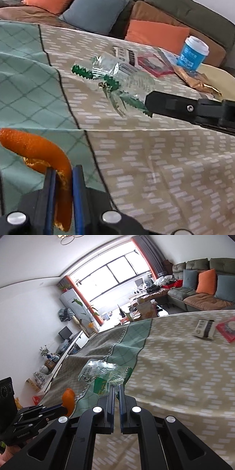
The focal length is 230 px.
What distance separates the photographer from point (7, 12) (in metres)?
1.353

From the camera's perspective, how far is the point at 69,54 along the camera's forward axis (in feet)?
1.112

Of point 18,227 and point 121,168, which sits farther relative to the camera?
point 121,168

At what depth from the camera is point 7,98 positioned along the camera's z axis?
0.215m

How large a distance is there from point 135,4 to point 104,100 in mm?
1466

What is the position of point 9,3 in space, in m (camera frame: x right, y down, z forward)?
(-0.801, -0.901, 1.504)

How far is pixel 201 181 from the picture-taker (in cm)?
23.7

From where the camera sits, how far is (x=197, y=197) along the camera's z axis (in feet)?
0.709

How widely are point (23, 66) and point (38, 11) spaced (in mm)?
1547

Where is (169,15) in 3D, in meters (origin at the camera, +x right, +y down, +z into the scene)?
(0.388, -0.693, 1.475)

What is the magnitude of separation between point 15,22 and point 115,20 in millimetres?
1306

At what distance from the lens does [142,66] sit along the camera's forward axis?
423 millimetres

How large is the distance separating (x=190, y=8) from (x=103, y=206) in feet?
5.473

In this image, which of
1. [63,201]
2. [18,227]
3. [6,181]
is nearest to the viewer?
[18,227]

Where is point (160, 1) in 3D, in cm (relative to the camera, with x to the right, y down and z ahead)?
(35.1, -82.1, 151.5)

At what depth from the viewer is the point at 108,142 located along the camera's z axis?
0.219 meters

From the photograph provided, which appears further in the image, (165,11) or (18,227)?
(165,11)

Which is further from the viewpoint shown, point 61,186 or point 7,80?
point 7,80

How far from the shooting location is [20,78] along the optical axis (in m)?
0.237

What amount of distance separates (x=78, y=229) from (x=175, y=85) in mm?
356

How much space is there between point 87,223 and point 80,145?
0.126 metres

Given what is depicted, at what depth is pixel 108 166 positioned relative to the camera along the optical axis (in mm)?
200

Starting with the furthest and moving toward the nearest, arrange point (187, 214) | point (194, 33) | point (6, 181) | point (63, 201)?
point (194, 33), point (187, 214), point (6, 181), point (63, 201)
